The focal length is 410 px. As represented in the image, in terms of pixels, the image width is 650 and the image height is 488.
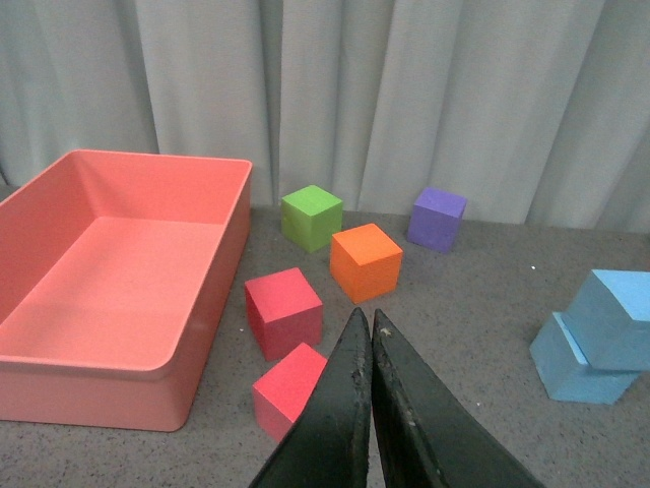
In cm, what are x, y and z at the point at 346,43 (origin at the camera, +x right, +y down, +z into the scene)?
(2.9, -26.4, 51.6)

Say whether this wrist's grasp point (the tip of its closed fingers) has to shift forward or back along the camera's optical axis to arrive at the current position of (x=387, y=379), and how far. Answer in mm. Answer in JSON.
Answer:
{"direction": "back", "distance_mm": 24}

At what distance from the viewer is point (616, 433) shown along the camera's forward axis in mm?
362

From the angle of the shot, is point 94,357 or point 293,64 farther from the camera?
point 293,64

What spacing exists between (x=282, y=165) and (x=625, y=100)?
46.1 centimetres

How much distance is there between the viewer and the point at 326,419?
6.5 centimetres

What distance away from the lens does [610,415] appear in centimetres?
37.7

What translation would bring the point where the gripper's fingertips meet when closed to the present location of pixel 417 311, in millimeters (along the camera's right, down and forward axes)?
(99, 53, 371)

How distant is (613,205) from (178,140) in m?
0.674

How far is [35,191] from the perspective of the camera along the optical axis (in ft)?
1.520

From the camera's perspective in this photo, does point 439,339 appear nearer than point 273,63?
Yes

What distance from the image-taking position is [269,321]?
36.8cm

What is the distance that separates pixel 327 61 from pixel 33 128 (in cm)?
46.6

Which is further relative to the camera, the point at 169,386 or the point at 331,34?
the point at 331,34

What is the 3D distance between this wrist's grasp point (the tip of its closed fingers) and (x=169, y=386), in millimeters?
245

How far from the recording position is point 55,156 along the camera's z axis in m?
0.639

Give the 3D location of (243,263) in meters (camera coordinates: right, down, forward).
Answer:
(-0.105, 0.018, 0.528)

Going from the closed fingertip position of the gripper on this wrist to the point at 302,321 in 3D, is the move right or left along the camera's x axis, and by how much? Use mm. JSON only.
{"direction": "left", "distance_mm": 32}

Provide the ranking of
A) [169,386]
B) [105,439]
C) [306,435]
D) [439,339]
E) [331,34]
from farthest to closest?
1. [331,34]
2. [439,339]
3. [105,439]
4. [169,386]
5. [306,435]

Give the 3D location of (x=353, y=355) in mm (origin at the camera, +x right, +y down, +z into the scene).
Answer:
(6, 21, 80)

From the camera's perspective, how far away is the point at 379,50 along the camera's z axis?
519 millimetres

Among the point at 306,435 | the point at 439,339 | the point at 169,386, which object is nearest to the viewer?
the point at 306,435

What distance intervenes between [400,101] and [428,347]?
12.28 inches

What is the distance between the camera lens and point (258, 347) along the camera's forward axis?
0.420m

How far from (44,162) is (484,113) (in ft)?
2.218

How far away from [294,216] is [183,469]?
1.044 feet

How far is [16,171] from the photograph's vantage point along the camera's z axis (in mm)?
657
